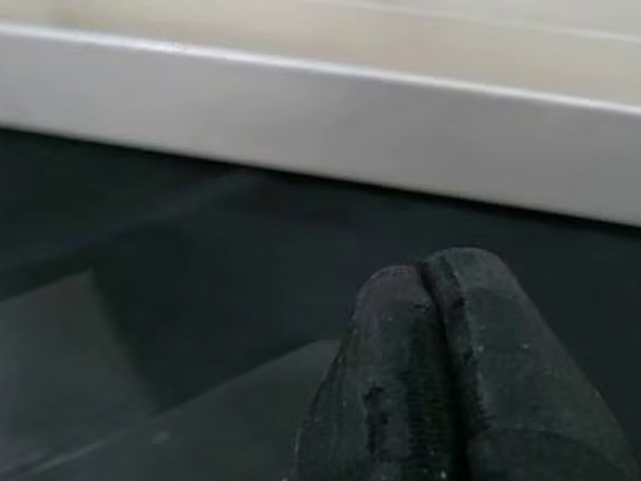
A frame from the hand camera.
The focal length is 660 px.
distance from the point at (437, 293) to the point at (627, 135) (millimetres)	107
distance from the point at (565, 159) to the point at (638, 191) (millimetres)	22
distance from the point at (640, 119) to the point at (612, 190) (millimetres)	22
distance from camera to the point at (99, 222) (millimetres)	193
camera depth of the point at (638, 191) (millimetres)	168
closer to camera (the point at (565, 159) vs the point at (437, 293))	point at (437, 293)
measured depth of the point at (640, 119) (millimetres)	155
